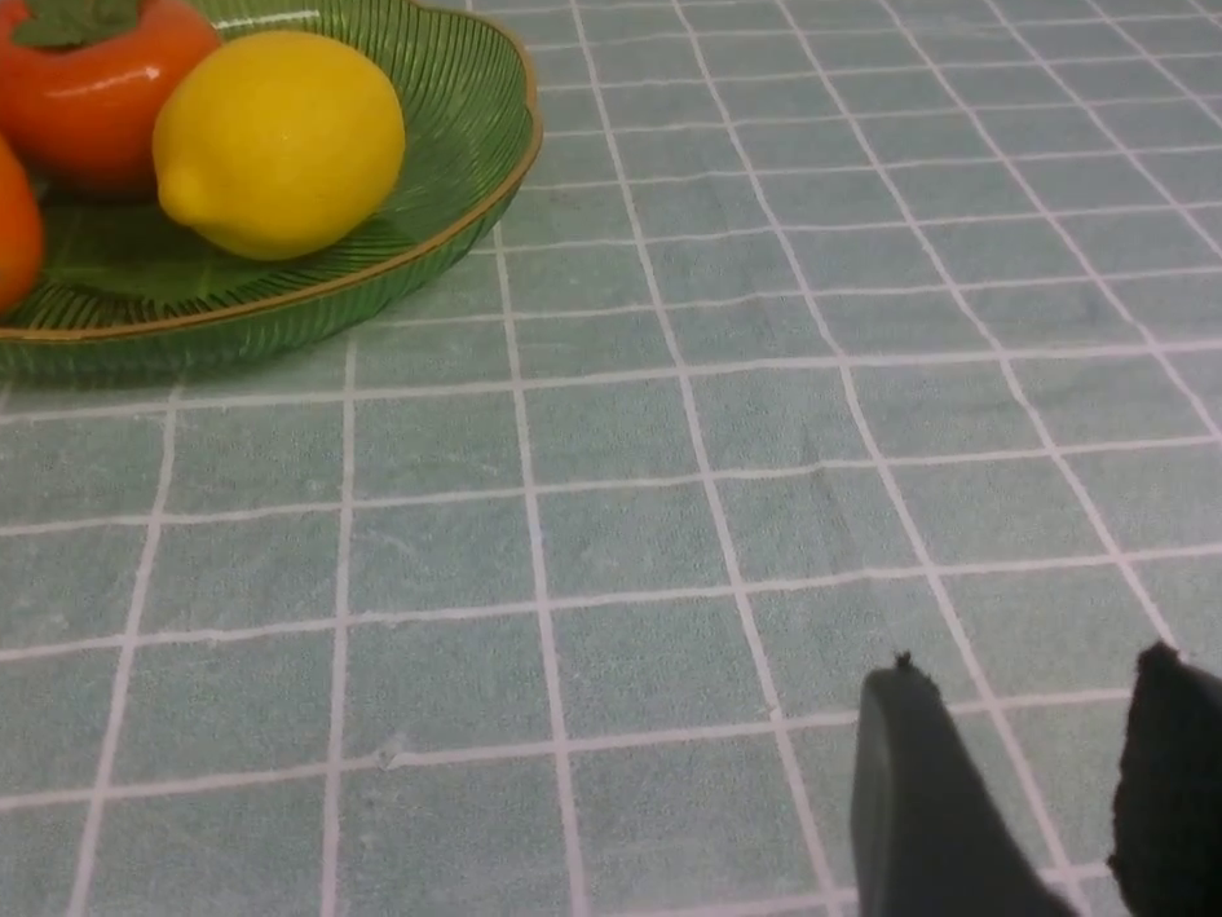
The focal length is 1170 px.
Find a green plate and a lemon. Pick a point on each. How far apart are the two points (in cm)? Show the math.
Green plate: pixel (132, 333), depth: about 30.5 cm
Lemon: pixel (282, 126), depth: about 35.8 cm
Gap across the image: about 7.4 cm
Depth gap = 35.8 - 30.5 = 5.3 cm
Distance = sqrt(gap across the image^2 + depth gap^2) = sqrt(7.4^2 + 5.3^2) = 9.1 cm
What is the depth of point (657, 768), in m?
0.249
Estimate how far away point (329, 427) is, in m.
0.330
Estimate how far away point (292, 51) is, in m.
0.368
